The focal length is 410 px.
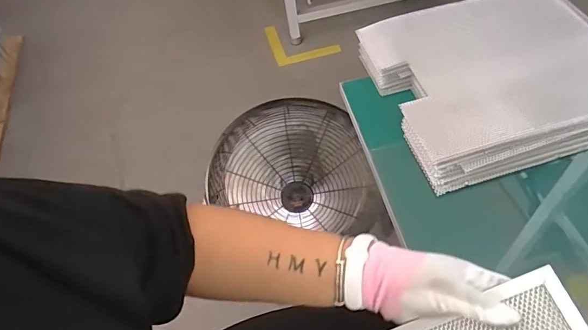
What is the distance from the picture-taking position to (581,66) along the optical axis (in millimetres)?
534

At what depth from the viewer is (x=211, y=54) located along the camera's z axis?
1.923 meters

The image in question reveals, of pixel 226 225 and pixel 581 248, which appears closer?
pixel 226 225

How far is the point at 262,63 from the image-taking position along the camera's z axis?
6.066 feet

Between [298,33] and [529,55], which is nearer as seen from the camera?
[529,55]

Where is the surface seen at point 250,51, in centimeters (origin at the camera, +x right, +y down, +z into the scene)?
(-18.9, -50.7, 184.3)

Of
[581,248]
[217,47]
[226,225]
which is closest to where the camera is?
[226,225]

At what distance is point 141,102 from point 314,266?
188.0cm

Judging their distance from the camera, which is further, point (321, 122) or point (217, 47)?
point (217, 47)

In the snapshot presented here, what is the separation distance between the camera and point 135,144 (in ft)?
7.047

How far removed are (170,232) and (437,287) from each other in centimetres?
23.1

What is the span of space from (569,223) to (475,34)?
0.515m

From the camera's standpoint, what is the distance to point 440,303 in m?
0.331

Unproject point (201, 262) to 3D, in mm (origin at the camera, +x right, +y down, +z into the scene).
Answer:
(-86, 91, 404)

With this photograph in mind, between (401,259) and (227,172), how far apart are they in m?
0.697

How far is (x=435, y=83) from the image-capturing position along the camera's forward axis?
56.5 cm

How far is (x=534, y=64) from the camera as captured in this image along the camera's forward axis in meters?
0.537

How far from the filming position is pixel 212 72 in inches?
77.65

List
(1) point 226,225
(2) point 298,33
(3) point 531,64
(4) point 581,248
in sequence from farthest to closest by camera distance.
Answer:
(2) point 298,33, (4) point 581,248, (3) point 531,64, (1) point 226,225

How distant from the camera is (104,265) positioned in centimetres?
29.0

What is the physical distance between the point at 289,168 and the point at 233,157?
13.9 cm

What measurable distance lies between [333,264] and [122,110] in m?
1.946

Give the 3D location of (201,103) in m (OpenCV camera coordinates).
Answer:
(-0.450, -0.308, 2.067)
